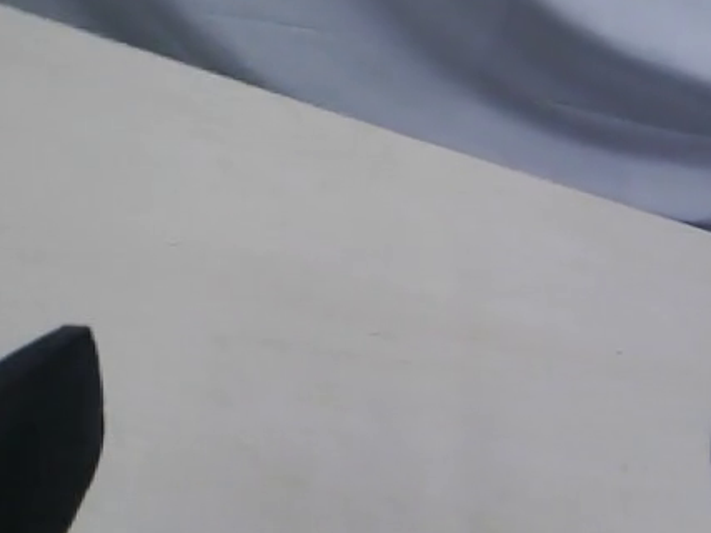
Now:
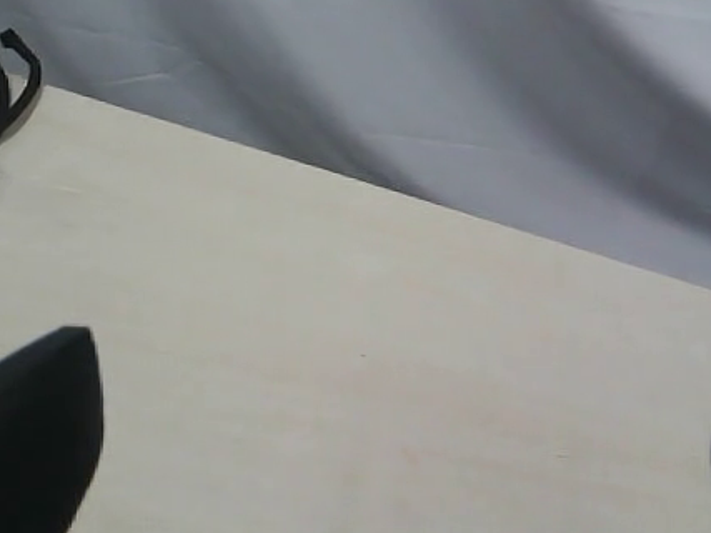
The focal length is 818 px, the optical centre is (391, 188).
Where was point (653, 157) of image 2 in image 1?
[489, 47]
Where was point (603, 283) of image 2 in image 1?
[431, 166]
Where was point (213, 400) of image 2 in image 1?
[19, 284]
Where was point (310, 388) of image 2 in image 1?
[128, 271]
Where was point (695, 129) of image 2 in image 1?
[528, 19]
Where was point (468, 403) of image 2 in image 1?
[294, 282]
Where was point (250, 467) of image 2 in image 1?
hidden
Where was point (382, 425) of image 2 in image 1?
[204, 305]
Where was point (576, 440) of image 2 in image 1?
[398, 312]
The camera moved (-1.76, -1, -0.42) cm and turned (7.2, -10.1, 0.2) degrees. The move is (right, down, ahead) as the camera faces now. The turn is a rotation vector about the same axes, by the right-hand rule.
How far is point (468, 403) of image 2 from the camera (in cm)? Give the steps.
In image 1: (294, 282)
Lens distortion: small
Corrected for the turn = (294, 282) rotated by (-7.2, 10.1, -0.2) degrees = (439, 388)
Shift in x = 439 − 468 = -29 px
Pixels from centre = 439 − 391 = 48 px
Depth = (focal length × move right − pixels from centre × move ahead) ÷ shift = (818 × (-1.76) − 48 × (-0.42)) ÷ (-29) = (-1439.68 − (-20.16)) ÷ (-29) = -1419.52 ÷ (-29) = 48.9 cm
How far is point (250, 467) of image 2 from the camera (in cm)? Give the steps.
In image 1: hidden, so can't triangulate
Estimated depth ≈ 42.5 cm
